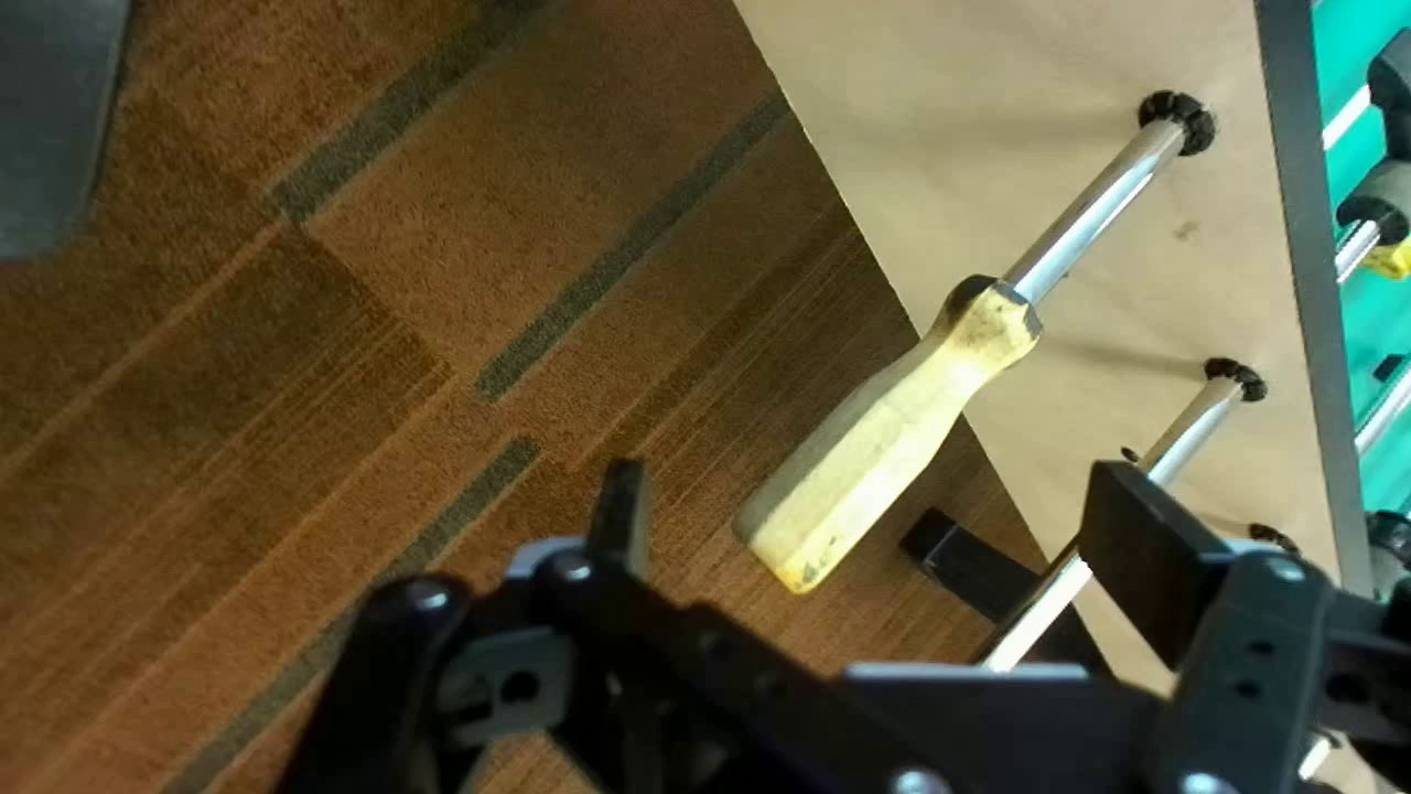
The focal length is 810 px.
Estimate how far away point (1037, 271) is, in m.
0.286
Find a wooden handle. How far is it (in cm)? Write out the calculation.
Pixel: (864, 453)
Opposite edges: (765, 562), (1013, 292)
Size in pixels = √((1013 - 765)² + (562 - 292)²) = 367 px
True size ≈ 12.3 cm
Depth = focal length × true size / size in pixels = 810 × 12.3 / 367 = 27.1 cm
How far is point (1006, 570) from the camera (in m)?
1.514
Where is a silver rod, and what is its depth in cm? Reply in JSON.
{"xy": [1045, 263], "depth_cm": 28.8}
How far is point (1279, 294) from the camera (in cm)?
33.1
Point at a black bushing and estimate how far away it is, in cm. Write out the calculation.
Pixel: (1173, 106)
Opposite edges: (1148, 97), (1211, 144)
Size in pixels = √((1211 - 1148)² + (144 - 97)²) = 79 px
True size ≈ 2.8 cm
Depth = focal length × true size / size in pixels = 810 × 2.8 / 79 = 28.7 cm
